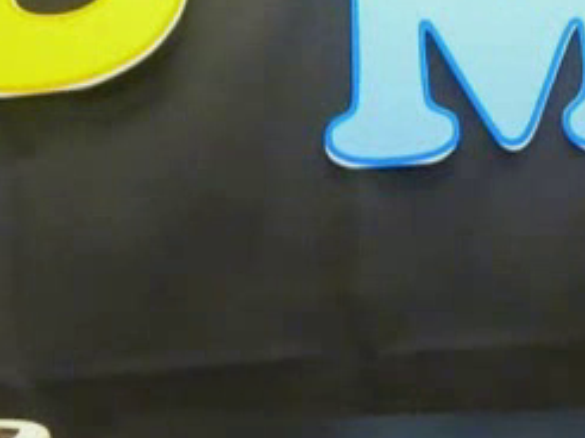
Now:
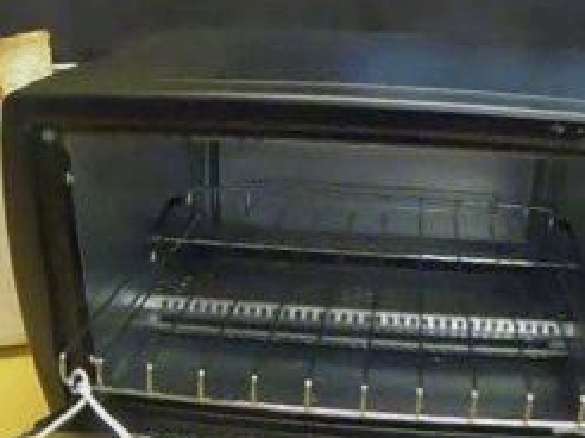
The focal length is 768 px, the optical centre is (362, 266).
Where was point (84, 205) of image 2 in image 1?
out of view
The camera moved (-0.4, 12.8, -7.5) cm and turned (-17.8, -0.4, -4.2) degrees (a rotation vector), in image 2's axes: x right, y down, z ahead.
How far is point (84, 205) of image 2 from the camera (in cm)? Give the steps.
In image 1: out of view, so can't triangulate
Depth ≈ 30.5 cm
